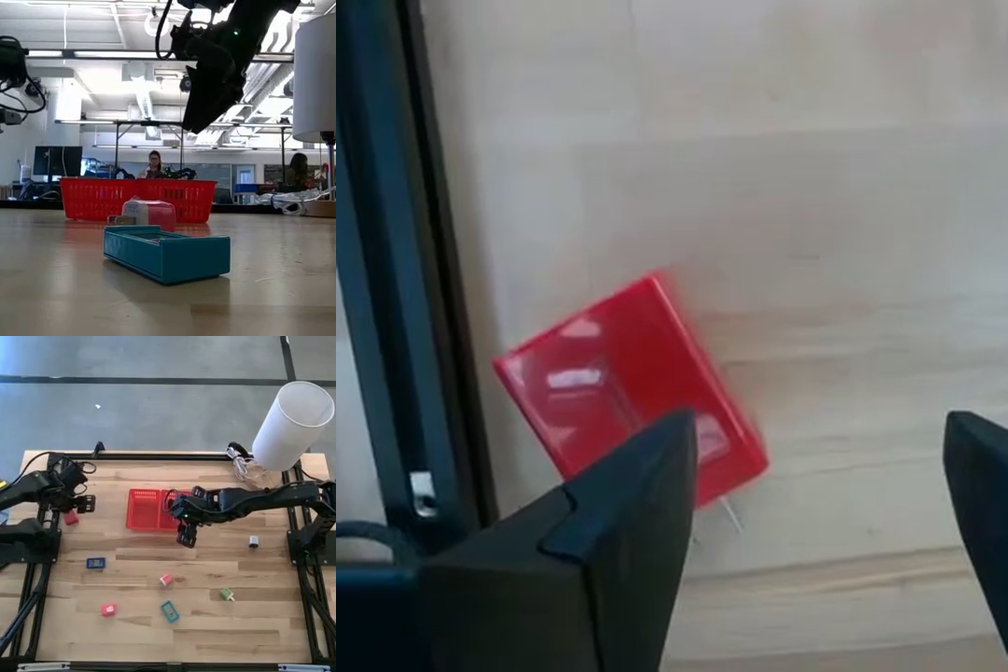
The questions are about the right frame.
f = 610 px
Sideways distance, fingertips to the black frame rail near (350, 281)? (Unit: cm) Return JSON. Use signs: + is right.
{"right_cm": -12}
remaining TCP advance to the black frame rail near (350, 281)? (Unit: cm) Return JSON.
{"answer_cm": 5}
